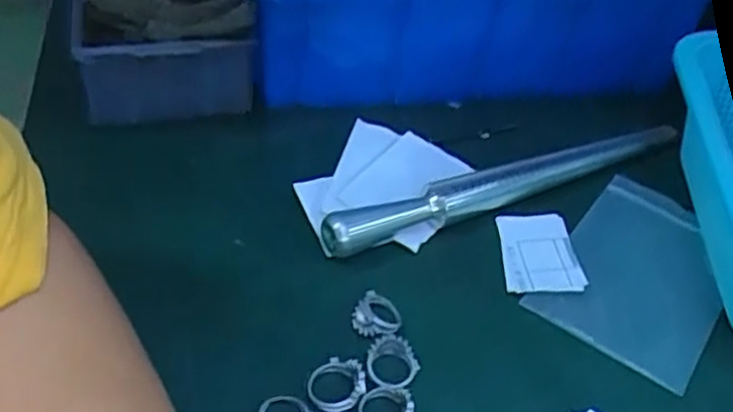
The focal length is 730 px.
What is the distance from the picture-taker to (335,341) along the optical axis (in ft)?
1.064

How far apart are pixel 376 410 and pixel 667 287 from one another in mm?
161

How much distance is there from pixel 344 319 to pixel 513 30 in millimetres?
200

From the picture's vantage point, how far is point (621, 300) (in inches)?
13.88

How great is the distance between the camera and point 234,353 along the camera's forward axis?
0.331 metres

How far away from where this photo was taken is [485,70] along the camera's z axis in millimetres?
429

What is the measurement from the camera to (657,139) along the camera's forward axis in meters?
0.436

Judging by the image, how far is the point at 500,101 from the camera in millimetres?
443

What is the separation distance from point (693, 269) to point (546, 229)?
0.245 ft

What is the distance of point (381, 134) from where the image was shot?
1.386 ft

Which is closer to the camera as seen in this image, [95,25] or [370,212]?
[370,212]

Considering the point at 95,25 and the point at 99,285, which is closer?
the point at 99,285

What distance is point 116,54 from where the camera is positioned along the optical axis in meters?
0.409

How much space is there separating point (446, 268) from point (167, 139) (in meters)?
0.196

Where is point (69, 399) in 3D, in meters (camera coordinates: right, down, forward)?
(-0.090, 0.058, 0.221)

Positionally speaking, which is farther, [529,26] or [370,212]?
[529,26]

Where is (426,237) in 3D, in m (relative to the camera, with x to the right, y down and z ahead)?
(0.030, 0.016, 0.374)

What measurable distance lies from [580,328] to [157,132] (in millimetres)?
265

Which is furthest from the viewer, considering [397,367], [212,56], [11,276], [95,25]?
[95,25]

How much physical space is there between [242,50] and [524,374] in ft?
0.767

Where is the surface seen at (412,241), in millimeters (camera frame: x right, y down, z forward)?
(23, 18, 369)

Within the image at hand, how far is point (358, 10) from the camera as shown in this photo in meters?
0.414

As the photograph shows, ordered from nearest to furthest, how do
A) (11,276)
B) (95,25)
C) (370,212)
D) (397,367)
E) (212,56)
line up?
(11,276) < (397,367) < (370,212) < (212,56) < (95,25)
